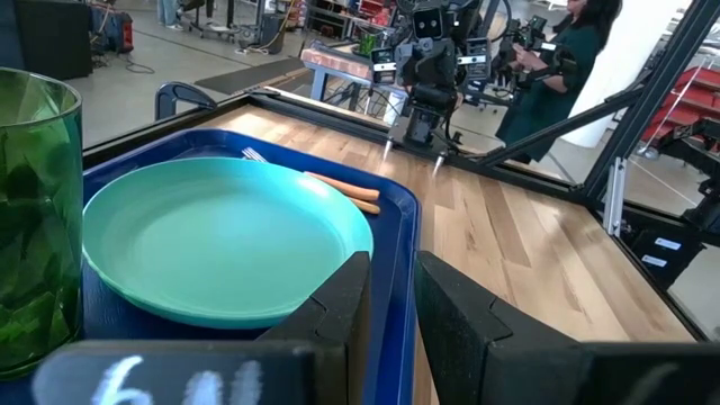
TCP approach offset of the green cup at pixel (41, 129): 6.6 cm
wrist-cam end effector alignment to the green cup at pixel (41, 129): 15.4 cm left and 3.2 cm up
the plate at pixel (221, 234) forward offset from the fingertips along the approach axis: 23.2 cm
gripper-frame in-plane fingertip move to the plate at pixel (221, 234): 15.1 cm left and 9.4 cm down
